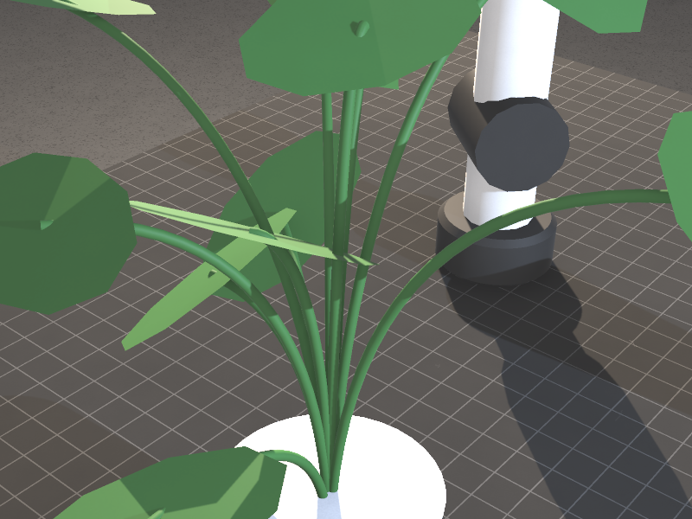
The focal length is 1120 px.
Compared with point (294, 496), point (651, 306) is farther from the lens by 26.5 cm.
The depth of point (564, 99) is 97.0 cm.
The camera is separated from point (515, 143) by 66.2 cm.
From the viewpoint of this photo, point (236, 97) is 297.6 cm away.
Between point (126, 130) and point (531, 498), the one that comes first in depth is point (531, 498).
Point (531, 498) and point (126, 130) are 237.0 cm apart.
